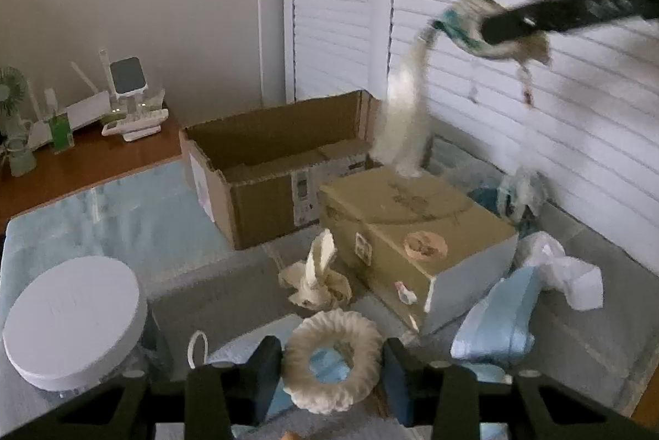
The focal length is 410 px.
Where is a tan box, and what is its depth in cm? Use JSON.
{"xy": [421, 245], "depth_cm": 26.5}
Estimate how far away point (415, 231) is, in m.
0.278
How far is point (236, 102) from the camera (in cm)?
104.2
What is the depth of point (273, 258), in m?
0.348
